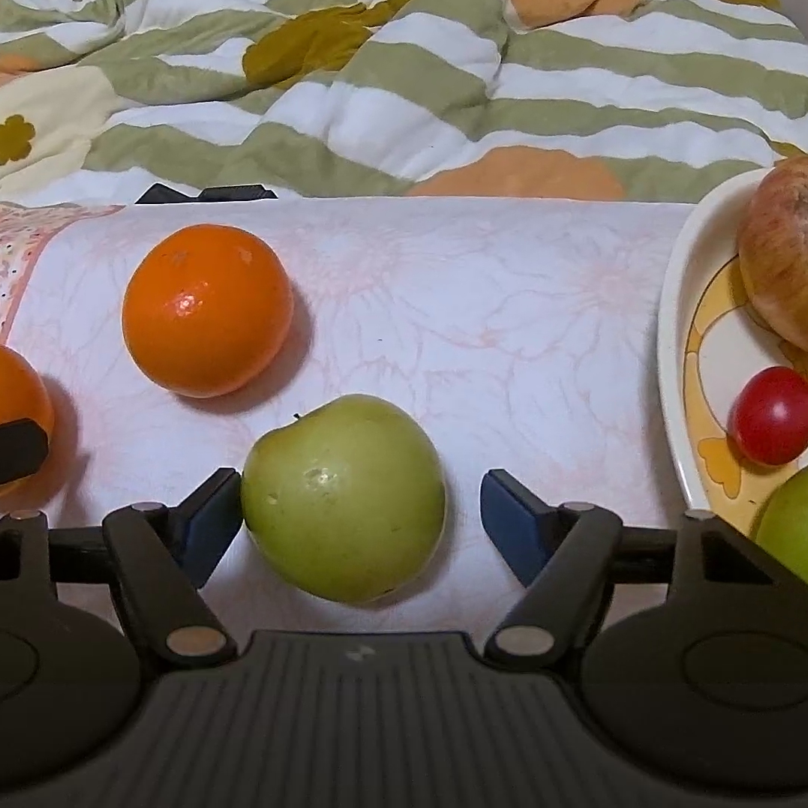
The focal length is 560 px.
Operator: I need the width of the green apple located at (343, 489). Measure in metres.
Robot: I'd put it at 0.050 m.
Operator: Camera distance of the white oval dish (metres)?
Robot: That's 0.173 m.
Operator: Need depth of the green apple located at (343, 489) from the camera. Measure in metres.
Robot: About 0.128 m from the camera.
